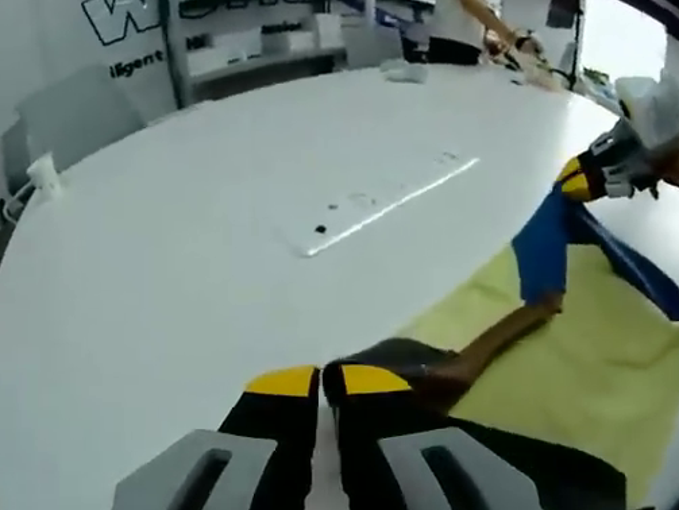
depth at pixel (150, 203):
30 centimetres
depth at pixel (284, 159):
35 centimetres
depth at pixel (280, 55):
157 centimetres
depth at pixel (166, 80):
160 centimetres
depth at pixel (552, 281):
19 centimetres
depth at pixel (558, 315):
18 centimetres
